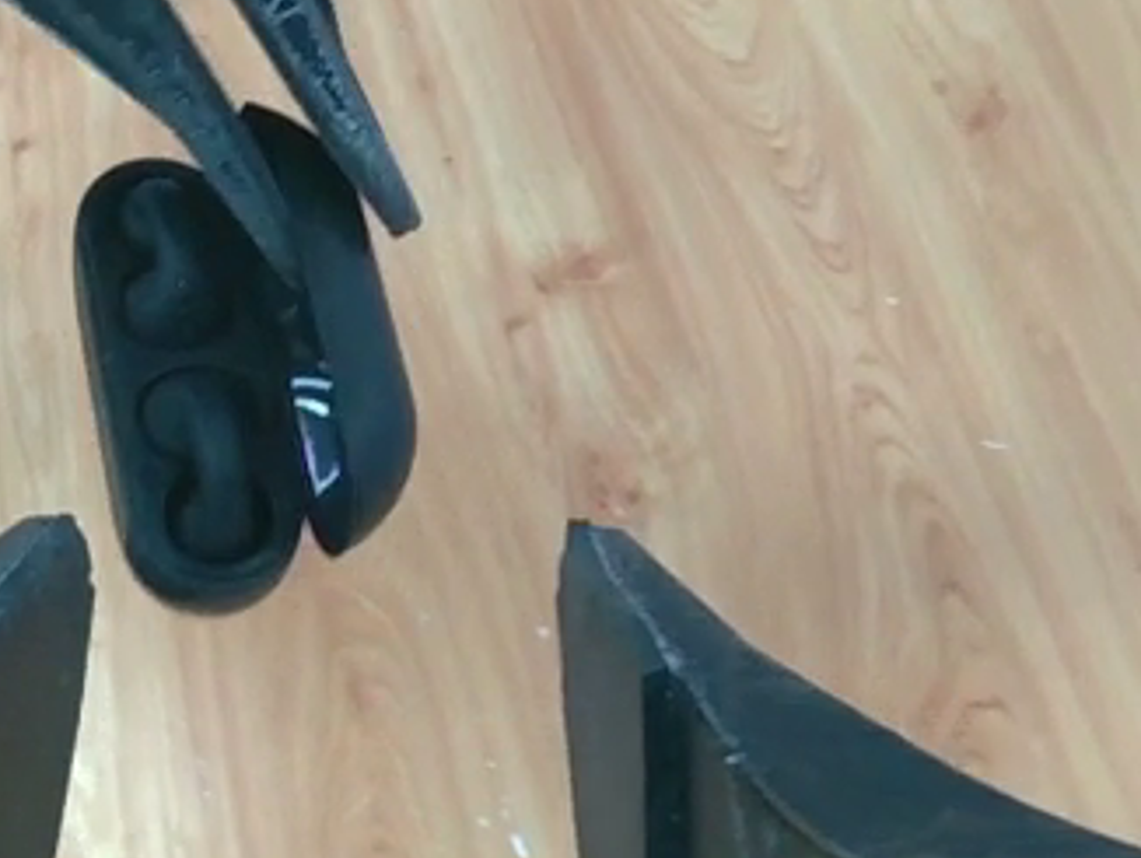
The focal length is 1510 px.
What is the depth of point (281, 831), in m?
0.47
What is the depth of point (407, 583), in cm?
51.0
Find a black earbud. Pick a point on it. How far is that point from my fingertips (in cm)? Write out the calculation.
Where the fingertips would meet: at (309, 559), depth ≈ 14.9 cm
Black earbud: at (194, 411), depth ≈ 19.7 cm
Ahead = object depth - fingertip depth = 19.7 - 14.9 = 4.8 cm
Right of the fingertips ≈ -1.7 cm
Down from the fingertips ≈ -1.3 cm
Distance = sqrt(ahead^2 + right^2 + down^2) = sqrt(4.8^2 + (-1.7)^2 + (-1.3)^2) = 5.3 cm
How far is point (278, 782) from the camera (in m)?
0.48
